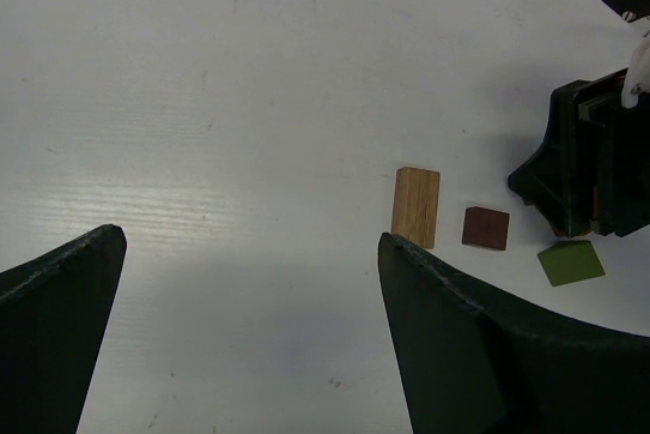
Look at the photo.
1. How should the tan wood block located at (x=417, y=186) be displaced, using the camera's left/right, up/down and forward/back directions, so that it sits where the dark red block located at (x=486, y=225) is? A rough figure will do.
right 55 mm, then down 30 mm, then forward 3 mm
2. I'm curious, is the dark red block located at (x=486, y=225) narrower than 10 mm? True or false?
false
